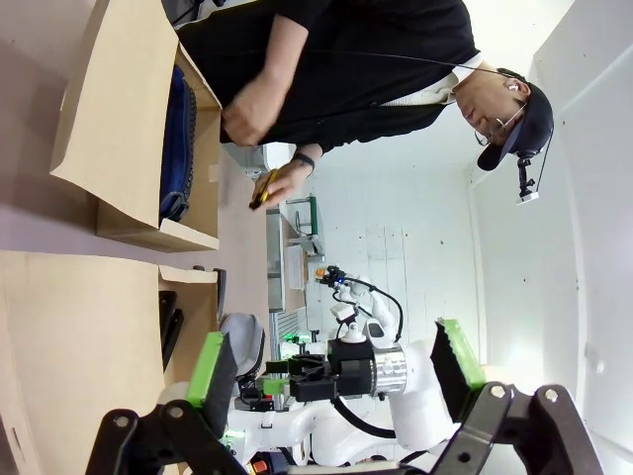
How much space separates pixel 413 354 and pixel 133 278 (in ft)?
1.398

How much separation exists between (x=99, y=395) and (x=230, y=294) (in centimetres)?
59.8

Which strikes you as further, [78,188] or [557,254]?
[557,254]

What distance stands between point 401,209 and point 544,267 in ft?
5.828

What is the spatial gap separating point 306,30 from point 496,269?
3.115 m

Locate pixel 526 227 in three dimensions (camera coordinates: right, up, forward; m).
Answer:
(1.639, 0.122, 2.468)

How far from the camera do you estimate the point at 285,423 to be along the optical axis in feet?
3.150

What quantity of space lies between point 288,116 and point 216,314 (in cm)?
40.4

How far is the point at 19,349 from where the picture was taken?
0.158m

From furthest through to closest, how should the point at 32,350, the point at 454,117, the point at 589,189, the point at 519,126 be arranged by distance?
1. the point at 454,117
2. the point at 589,189
3. the point at 519,126
4. the point at 32,350

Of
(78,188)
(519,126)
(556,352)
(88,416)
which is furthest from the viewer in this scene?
(556,352)

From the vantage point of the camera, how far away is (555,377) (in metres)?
1.983

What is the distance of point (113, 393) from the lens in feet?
0.778

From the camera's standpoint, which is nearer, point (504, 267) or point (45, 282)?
point (45, 282)

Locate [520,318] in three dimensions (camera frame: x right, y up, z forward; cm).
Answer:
(167.3, -61.7, 256.8)

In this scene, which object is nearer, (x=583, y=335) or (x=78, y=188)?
(x=78, y=188)

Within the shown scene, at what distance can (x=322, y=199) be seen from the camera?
3892 mm

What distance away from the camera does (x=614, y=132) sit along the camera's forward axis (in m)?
1.358

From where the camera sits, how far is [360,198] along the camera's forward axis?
12.586ft

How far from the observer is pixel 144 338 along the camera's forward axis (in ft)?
0.971

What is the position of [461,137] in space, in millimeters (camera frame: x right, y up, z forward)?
(1370, 999, 3106)

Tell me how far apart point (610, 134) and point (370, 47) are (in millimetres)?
1715

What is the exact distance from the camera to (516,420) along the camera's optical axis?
0.084 metres
